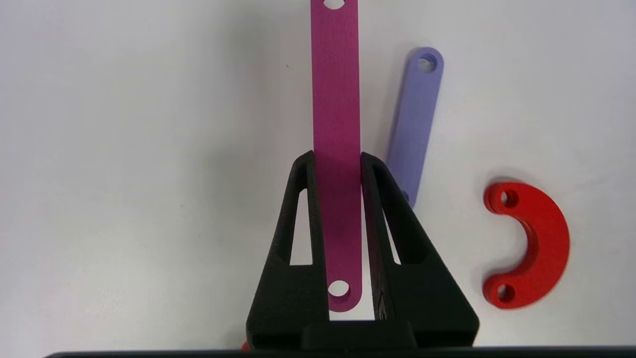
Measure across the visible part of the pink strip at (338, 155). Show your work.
True size ≈ 1.7 cm
Opposite edges: (314, 156), (360, 155)
Size in pixels = √((360 − 314)² + (156 − 155)²) = 46 px
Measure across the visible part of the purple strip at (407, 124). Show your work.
True size ≈ 2.0 cm
Opposite edges: (393, 121), (430, 129)
Size in pixels = √((430 − 393)² + (129 − 121)²) = 38 px
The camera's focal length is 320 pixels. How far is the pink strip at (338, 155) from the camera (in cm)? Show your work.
Distance from the camera = focal length × true size / size in pixels = 320 × 1.7 / 46 = 11.8 cm
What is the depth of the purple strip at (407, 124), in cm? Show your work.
Distance from the camera = focal length × true size / size in pixels = 320 × 2.0 / 38 = 16.8 cm
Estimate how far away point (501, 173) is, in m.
0.173
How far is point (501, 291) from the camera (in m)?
0.173
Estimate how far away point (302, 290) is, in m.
0.073
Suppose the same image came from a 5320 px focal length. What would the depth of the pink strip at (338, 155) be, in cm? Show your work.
Distance from the camera = focal length × true size / size in pixels = 5320 × 1.7 / 46 = 196.6 cm
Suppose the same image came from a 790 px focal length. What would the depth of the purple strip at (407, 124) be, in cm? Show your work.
Distance from the camera = focal length × true size / size in pixels = 790 × 2.0 / 38 = 41.6 cm
